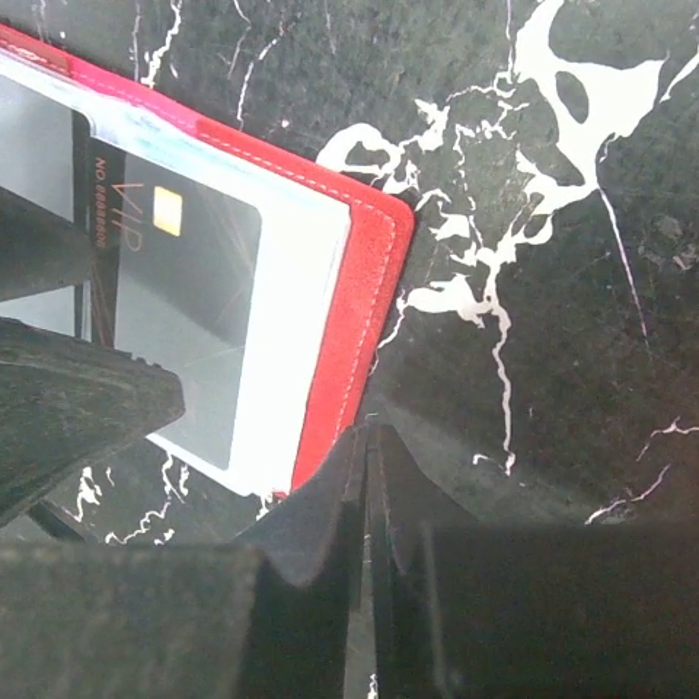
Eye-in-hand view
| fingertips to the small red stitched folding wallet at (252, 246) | 55 mm |
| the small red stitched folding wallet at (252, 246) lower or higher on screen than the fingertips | higher |
